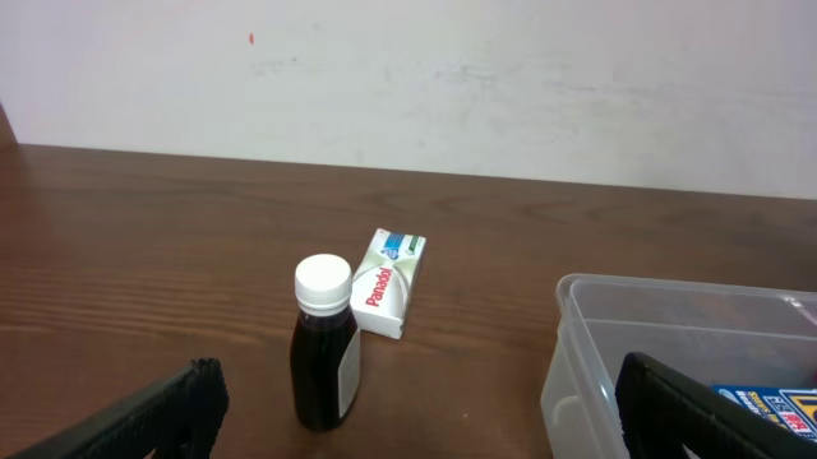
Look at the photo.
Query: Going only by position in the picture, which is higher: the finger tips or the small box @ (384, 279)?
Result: In the picture, the small box @ (384, 279) appears higher than the finger tips.
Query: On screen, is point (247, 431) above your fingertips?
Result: No.
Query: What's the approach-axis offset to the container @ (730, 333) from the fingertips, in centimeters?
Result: About 13.9 cm.
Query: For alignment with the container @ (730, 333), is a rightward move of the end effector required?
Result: yes
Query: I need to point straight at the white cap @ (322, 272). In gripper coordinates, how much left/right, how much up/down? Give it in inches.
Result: The gripper should go 1.8 in to the left and 1.7 in down.
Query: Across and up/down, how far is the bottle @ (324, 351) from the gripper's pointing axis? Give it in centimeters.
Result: Aligning the claw with the bottle @ (324, 351) in the gripper frame takes 4.6 cm to the left and 8.5 cm down.
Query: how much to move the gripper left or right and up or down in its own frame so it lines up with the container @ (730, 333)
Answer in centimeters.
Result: The in-plane displacement from the gripper axis to the container @ (730, 333) amounts to 20.7 cm to the right and 10.5 cm down.
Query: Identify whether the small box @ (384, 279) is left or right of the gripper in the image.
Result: Should be left.
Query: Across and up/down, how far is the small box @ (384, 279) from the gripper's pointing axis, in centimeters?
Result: Aligning the claw with the small box @ (384, 279) in the gripper's frame takes 2.2 cm to the left and 11.8 cm down.
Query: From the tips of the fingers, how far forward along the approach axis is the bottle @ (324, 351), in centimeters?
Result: 10.1 cm or so.
